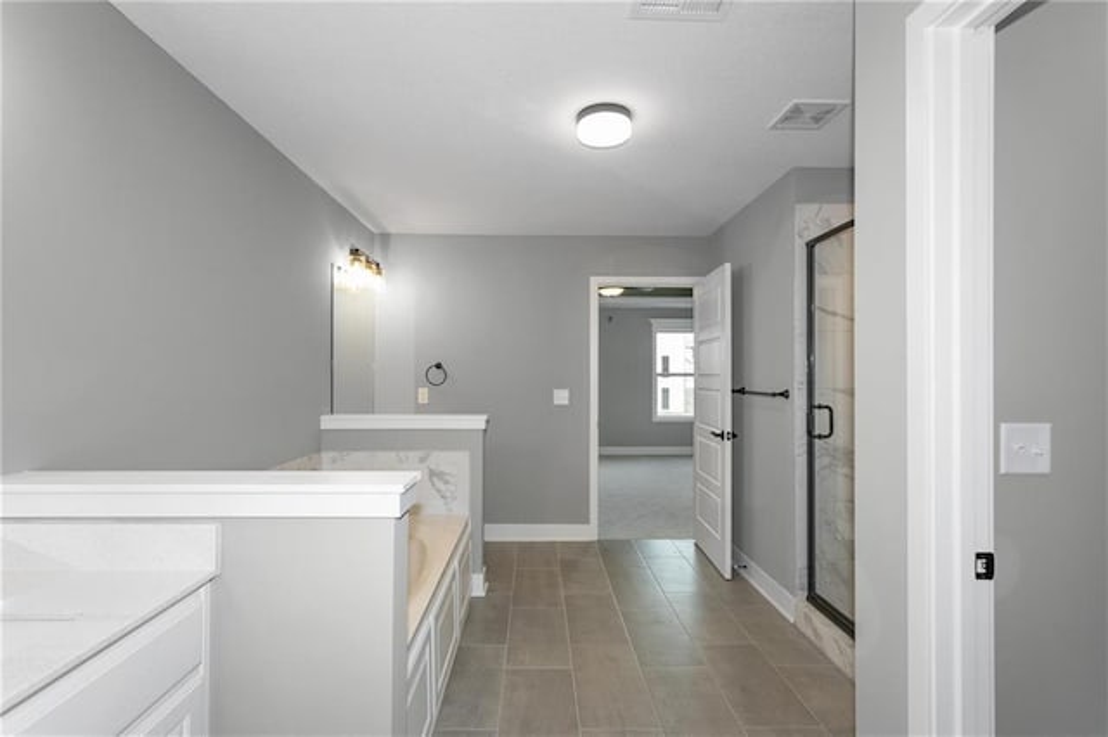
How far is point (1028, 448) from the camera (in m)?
1.264
